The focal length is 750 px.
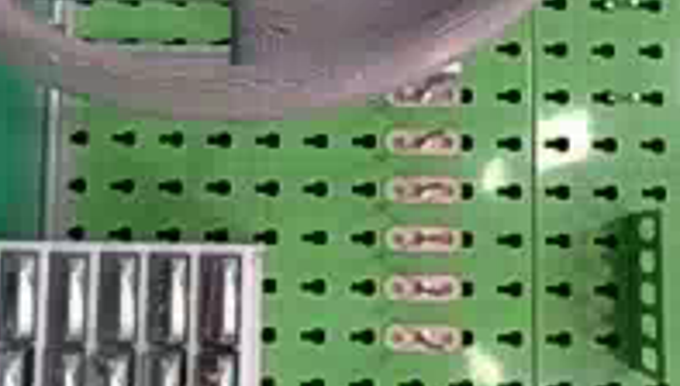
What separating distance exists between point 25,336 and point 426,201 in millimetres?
403

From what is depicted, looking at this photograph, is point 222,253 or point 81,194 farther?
point 81,194

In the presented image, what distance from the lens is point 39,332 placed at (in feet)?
1.969

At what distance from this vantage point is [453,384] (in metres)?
0.769

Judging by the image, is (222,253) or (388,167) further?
(388,167)

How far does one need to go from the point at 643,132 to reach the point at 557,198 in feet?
0.375

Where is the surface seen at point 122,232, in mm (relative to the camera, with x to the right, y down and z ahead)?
(-226, 41, 765)

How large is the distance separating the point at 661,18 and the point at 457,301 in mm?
369

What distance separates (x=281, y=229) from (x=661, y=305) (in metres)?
0.372

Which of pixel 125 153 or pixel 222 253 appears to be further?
pixel 125 153

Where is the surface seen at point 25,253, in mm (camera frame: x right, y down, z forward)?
(-264, 51, 612)

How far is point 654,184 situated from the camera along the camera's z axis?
0.787 m

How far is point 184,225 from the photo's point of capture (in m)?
0.766

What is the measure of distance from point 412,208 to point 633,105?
25.6 cm

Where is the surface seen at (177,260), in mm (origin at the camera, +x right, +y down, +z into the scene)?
(-134, 55, 611)

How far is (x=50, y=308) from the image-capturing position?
607 mm

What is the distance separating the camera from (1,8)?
0.219 meters

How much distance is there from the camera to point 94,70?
216 millimetres

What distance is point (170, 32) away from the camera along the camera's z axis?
779mm

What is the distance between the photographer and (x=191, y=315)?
1.986 ft

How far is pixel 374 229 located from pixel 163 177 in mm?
225
